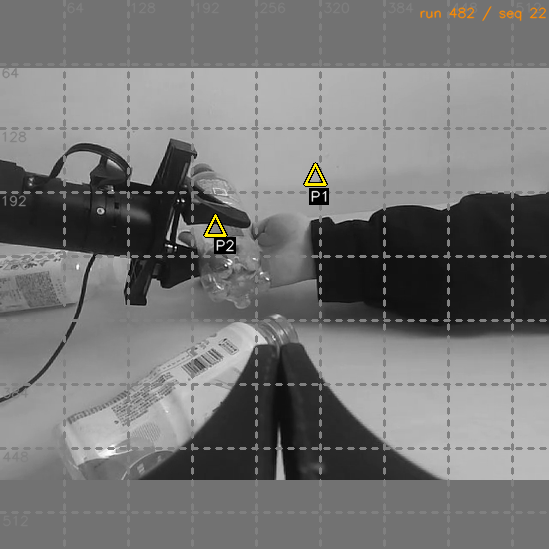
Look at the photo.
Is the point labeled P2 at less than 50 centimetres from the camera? Yes.
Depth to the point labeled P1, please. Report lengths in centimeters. ~67.1 centimetres.
